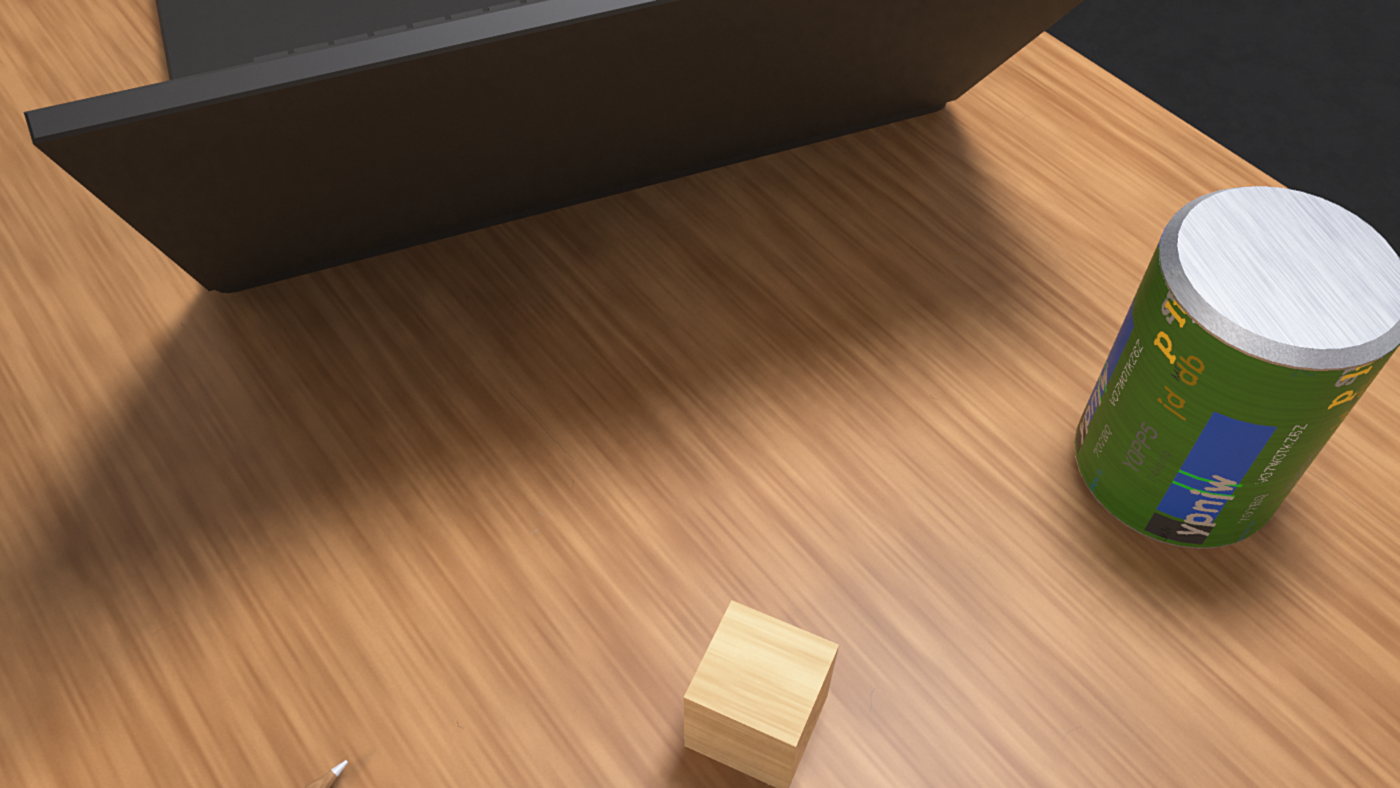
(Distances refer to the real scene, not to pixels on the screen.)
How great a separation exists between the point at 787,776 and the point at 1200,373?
6.81 inches

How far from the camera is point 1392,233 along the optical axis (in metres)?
1.77

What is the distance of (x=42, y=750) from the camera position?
0.38 m

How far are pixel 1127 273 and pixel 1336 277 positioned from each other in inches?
5.95

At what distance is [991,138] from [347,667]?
363 millimetres

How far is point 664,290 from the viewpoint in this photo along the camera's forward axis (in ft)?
1.63

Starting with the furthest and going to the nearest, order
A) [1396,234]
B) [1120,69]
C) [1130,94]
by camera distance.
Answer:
[1120,69], [1396,234], [1130,94]

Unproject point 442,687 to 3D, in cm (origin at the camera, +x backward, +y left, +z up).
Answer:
(-39.1, 8.4, -9.6)

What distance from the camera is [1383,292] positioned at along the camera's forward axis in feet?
1.15

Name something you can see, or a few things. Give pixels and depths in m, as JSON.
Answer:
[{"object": "block", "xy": [758, 694], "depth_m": 0.349}, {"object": "laptop", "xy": [486, 111], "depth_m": 0.361}]

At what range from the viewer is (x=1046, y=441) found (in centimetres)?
45.1

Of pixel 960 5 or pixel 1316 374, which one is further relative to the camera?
pixel 960 5

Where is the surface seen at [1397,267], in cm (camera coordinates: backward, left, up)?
(-35.6, -20.7, 3.8)

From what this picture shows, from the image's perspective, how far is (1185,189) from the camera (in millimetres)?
534

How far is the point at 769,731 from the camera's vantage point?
34.3 centimetres

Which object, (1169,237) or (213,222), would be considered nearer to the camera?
(1169,237)

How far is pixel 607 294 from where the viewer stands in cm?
49.5
